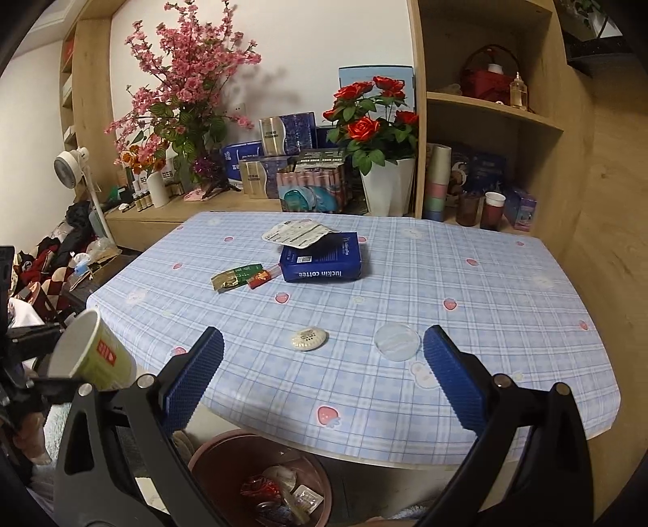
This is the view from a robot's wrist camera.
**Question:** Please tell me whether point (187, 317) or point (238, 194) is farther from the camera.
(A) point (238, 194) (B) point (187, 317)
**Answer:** A

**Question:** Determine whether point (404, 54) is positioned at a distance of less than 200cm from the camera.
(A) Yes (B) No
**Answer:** A

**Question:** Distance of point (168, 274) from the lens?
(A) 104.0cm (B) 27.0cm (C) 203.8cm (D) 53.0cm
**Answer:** D

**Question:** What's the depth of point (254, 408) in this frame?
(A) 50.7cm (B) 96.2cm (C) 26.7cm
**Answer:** C

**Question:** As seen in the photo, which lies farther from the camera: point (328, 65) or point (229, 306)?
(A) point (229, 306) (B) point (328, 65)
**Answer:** B

